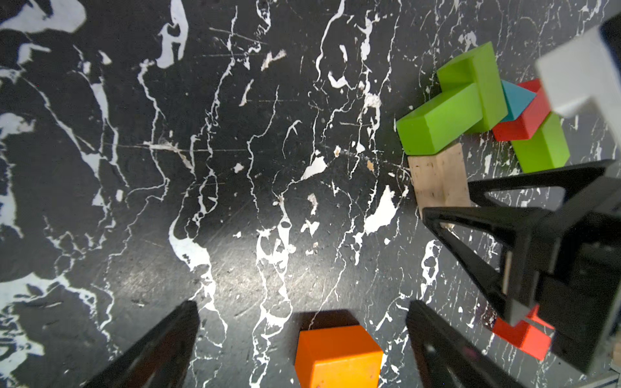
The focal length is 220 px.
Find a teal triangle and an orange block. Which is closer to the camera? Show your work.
Teal triangle: at (518, 97), depth ≈ 19.1 cm
Orange block: at (339, 354), depth ≈ 15.2 cm
Compare the depths: 15.2 < 19.1
Closer to the camera: orange block
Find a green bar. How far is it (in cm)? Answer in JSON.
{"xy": [434, 124], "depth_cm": 16.0}
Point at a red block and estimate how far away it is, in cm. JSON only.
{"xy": [518, 130], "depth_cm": 20.7}
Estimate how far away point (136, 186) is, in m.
0.124
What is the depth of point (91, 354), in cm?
12.4
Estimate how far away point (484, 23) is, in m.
0.209
